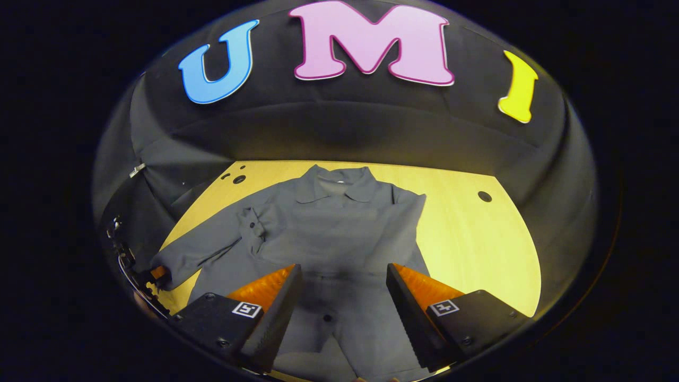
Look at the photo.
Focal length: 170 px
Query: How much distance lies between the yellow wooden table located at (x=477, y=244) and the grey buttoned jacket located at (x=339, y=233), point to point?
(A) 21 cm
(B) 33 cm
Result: (B)
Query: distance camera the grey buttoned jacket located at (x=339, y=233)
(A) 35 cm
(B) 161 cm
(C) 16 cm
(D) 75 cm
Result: (A)
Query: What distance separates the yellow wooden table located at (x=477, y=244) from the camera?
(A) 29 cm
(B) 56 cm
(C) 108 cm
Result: (A)
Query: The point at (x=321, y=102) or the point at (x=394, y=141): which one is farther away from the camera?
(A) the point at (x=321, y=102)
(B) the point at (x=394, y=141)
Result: (B)
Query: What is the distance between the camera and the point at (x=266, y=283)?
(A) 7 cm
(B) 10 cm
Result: (B)
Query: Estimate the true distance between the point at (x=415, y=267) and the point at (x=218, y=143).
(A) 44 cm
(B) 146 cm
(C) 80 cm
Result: (C)
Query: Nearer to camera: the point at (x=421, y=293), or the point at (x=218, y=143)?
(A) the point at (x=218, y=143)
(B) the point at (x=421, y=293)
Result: (B)
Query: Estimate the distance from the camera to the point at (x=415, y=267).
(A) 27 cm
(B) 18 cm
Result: (A)
